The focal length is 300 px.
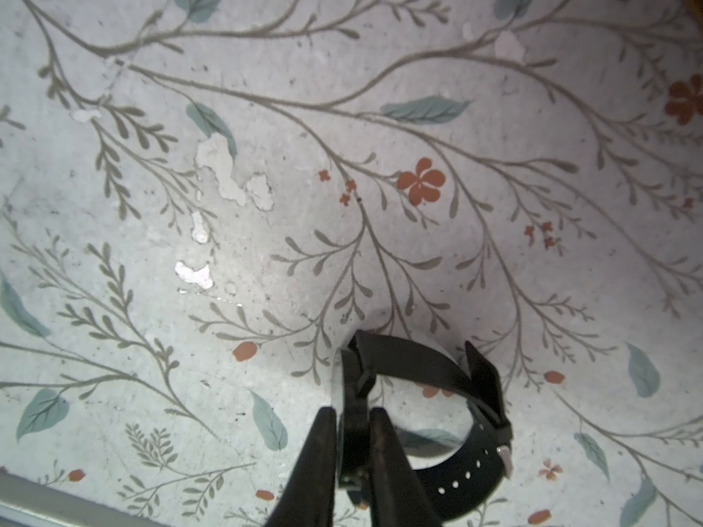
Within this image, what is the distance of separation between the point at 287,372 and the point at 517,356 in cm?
9.2

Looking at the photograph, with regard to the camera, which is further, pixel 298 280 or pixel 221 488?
pixel 221 488

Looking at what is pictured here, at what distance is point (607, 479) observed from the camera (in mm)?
132

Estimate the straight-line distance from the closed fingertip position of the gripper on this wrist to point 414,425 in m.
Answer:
0.042

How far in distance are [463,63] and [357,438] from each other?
0.110 metres

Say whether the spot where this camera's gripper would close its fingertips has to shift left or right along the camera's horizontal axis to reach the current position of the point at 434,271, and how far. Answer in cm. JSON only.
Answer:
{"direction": "right", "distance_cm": 3.0}

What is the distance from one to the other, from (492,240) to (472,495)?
8.6cm

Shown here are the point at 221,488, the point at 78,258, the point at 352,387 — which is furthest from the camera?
the point at 221,488

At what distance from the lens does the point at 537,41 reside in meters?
0.090

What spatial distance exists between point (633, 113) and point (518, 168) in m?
0.039

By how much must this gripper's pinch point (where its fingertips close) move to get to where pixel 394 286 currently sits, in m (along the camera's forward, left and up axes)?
(0.014, -0.015, 0.041)

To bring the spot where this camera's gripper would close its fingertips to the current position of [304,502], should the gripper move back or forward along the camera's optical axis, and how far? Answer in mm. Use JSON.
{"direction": "back", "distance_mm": 36}

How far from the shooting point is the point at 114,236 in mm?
108

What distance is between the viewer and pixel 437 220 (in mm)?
104

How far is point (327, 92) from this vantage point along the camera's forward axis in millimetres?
94

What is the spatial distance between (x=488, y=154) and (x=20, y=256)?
17.4cm

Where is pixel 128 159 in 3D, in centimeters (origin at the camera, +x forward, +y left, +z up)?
(10.1, 7.7, 3.3)

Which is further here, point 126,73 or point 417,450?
point 417,450

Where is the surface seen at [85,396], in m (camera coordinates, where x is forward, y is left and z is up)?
(0.126, 0.113, -0.053)

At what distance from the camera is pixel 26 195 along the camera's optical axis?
0.344 feet

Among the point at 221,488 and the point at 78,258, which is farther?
the point at 221,488

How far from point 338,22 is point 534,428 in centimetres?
16.1

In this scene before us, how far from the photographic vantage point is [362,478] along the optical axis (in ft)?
0.270

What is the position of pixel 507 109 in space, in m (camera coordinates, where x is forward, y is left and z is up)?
(0.095, -0.051, 0.047)

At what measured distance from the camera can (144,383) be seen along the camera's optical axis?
0.124 meters

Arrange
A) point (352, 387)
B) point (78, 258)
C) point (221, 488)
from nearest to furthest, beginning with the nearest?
point (352, 387), point (78, 258), point (221, 488)

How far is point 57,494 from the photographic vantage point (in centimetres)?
14.0
